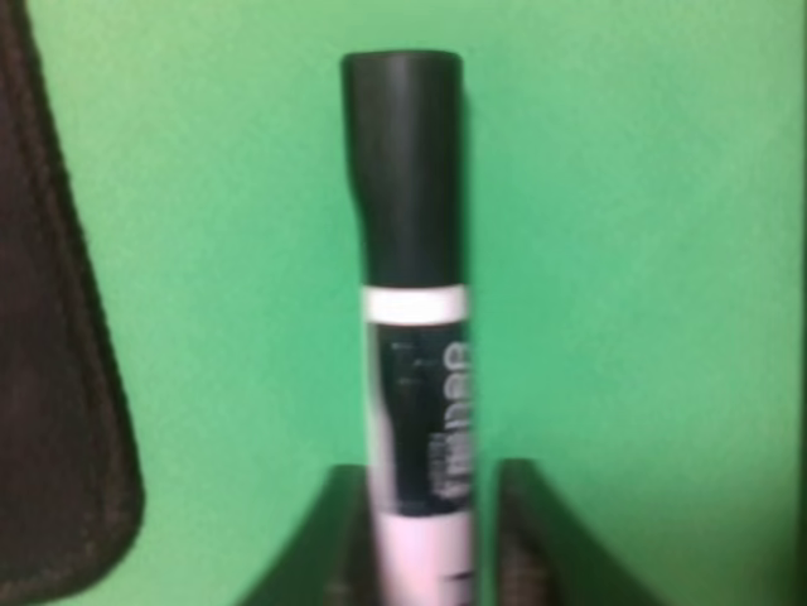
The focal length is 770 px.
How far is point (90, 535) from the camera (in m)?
0.120
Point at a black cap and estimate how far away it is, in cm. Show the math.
Pixel: (401, 95)
Edge pixels: (402, 52), (403, 287)
Size in pixels = √((403 - 402)² + (287 - 52)²) = 235 px
True size ≈ 3.1 cm
Distance = focal length · true size / size in pixels = 770 · 3.1 / 235 = 10.2 cm
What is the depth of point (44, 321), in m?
0.114
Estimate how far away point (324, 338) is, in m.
0.122
